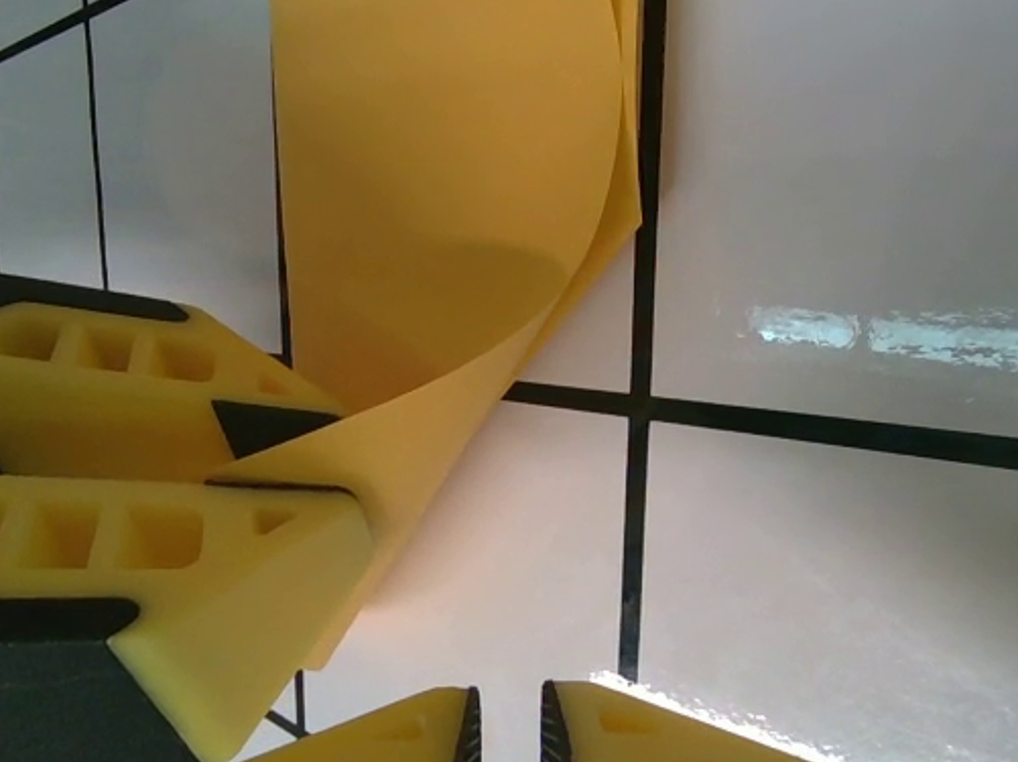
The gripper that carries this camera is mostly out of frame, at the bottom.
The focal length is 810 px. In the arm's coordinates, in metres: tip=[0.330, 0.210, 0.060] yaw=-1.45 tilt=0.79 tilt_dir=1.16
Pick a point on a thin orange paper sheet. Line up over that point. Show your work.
Thin orange paper sheet: pixel (458, 68)
Spot straight below the gripper: (711, 618)
Gap right in the image ≈ -0.048 m
Gap up in the image ≈ 0.096 m
Image right, in the arm's axes = (cos(yaw), sin(yaw)) = (cos(-1.45), sin(-1.45)) = (0.121, -0.993)
Image up, in the arm's axes = (-sin(yaw), cos(yaw)) = (0.993, 0.121)
Move = gap right × image right + gap up × image up = -0.048 × (0.121, -0.993) + 0.096 × (0.993, 0.121) = (0.090, 0.059) m
New position = tip + move = (0.330, 0.210) + (0.090, 0.059) = (0.420, 0.269) m
Distance to move = √(0.090² + 0.059²) = 0.108 m
Already lined up (within 0.02 m)? 0.108 ≥ 0.02, so no
